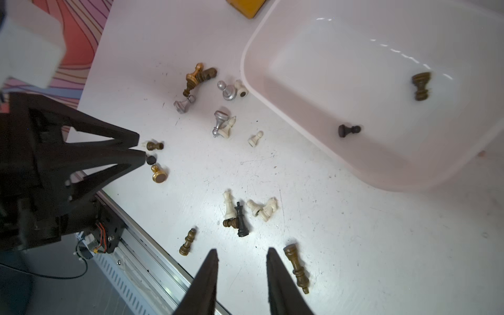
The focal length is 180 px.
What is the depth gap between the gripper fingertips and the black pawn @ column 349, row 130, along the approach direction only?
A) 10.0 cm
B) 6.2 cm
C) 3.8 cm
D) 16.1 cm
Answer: D
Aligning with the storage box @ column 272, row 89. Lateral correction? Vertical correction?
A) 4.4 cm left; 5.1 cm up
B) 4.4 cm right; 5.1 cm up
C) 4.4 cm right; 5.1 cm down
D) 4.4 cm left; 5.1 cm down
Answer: B
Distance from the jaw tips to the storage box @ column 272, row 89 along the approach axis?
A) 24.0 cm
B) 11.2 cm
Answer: A
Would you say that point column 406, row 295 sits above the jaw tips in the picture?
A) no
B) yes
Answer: A
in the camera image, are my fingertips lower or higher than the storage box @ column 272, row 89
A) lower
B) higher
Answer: A
